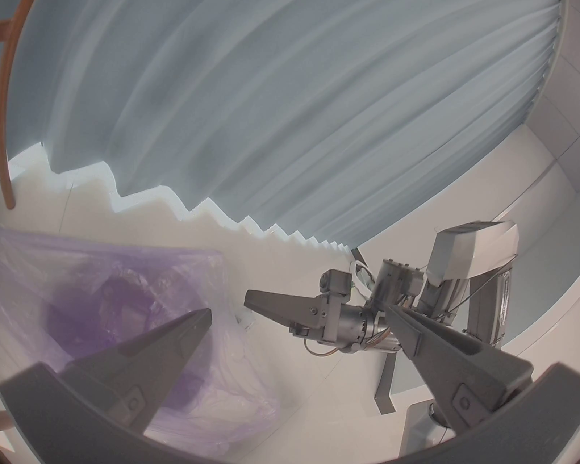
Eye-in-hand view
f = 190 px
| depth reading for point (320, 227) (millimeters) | 1208 |
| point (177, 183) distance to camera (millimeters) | 552 |
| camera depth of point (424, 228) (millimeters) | 1729 |
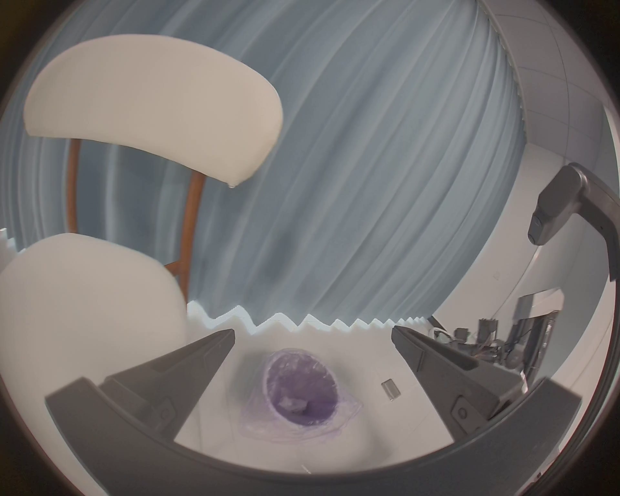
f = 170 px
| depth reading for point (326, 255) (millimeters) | 703 |
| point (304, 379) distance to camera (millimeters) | 450 |
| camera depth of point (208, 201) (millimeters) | 440 |
